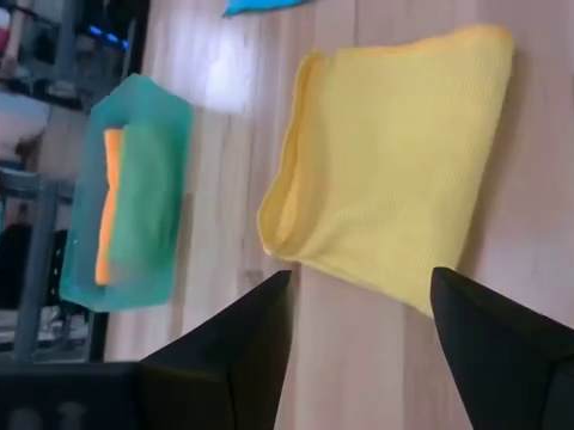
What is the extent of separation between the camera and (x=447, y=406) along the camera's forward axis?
18.5 cm

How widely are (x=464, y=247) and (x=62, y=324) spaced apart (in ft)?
10.638

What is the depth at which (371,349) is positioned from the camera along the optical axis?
22.5cm

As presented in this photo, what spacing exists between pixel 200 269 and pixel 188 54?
0.941 ft

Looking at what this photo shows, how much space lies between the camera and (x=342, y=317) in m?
0.246

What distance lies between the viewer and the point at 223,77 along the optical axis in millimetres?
424

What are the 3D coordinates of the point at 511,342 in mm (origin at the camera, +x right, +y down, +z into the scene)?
(39, 22, 63)

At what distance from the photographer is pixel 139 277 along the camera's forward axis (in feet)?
1.349

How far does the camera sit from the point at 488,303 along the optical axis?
7.6 cm

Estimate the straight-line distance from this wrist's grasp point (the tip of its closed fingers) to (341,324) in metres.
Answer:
0.148

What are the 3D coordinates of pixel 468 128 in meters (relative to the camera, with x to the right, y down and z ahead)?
(0.096, -0.046, 0.197)

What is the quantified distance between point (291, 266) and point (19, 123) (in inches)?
163.03

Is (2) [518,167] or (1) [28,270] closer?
(2) [518,167]

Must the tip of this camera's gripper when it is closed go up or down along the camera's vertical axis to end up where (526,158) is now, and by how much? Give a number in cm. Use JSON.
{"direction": "up", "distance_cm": 4.7}

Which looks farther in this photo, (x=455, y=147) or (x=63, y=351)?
(x=63, y=351)

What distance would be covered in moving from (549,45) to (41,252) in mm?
3082

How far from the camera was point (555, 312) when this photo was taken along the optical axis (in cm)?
15.5

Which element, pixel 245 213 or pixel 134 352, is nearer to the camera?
pixel 245 213

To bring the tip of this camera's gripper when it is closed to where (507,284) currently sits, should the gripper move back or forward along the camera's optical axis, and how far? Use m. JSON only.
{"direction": "forward", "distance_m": 0.065}

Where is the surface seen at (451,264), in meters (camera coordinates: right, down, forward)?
(0.083, 0.025, 0.188)

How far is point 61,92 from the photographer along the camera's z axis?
128.41 inches

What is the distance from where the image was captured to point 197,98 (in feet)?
1.521

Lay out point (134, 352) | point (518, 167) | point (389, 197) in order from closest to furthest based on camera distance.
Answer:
point (518, 167) → point (389, 197) → point (134, 352)

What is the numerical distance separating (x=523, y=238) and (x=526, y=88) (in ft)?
0.242

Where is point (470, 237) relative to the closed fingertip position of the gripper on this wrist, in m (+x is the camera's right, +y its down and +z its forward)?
(0.073, -0.009, 0.082)

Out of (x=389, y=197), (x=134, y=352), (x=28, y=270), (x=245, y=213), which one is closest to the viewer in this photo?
(x=389, y=197)

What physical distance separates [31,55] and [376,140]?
3.541 metres
